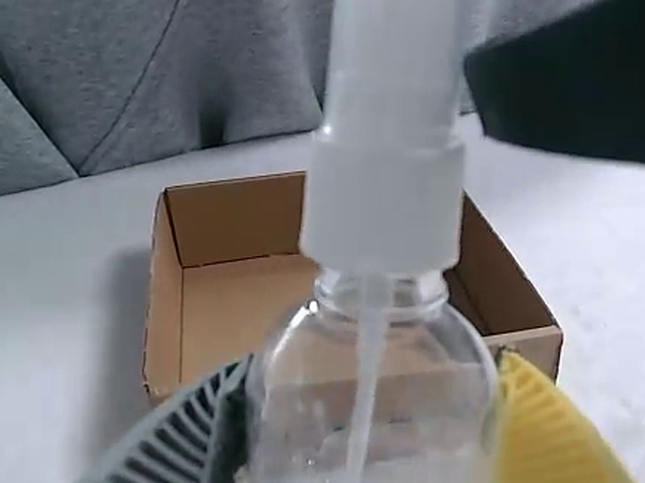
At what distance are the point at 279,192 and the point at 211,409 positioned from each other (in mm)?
299

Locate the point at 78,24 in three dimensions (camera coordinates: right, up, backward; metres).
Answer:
(-0.151, 0.135, -0.415)

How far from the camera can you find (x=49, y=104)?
0.44 meters

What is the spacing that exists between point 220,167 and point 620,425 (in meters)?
0.31

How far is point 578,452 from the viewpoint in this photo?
0.290 feet

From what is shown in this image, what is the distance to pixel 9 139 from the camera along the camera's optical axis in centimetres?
43.8

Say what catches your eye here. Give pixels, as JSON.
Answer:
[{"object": "clear bottle", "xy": [373, 360]}]

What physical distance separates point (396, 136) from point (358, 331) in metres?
0.03

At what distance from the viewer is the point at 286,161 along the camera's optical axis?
48.1cm

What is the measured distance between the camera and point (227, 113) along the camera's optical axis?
49.2 cm

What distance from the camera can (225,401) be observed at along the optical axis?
0.338 feet

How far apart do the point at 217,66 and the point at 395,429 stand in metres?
0.41

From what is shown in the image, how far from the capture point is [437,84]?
3.27 inches

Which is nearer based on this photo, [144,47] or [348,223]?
[348,223]

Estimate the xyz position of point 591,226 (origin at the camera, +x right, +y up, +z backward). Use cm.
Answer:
(16.9, 1.0, -41.4)

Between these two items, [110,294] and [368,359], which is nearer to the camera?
[368,359]

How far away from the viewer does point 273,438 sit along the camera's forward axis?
99mm
